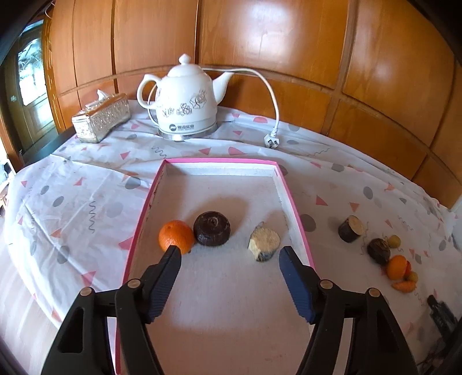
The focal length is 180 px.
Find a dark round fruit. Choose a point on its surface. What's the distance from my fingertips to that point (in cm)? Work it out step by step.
Where the fingertips would meet: at (229, 246), depth ≈ 13.1 cm
Dark round fruit: at (212, 229), depth ≈ 19.0 cm
Ahead = object depth − fingertip depth = 19.0 − 13.1 = 5.9 cm
Right of the fingertips ≈ -1.8 cm
Down from the fingertips ≈ -0.3 cm
Distance = √(ahead² + right² + down²) = √(5.9² + (-1.8)² + (-0.3)²) = 6.2 cm
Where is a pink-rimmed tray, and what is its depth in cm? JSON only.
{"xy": [230, 317], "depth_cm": 14.6}
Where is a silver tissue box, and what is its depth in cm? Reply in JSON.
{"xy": [101, 115], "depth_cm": 35.4}
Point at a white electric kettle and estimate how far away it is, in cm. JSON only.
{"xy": [188, 97], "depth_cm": 31.0}
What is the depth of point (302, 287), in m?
0.073
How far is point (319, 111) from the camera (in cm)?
37.7
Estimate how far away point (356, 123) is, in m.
0.352
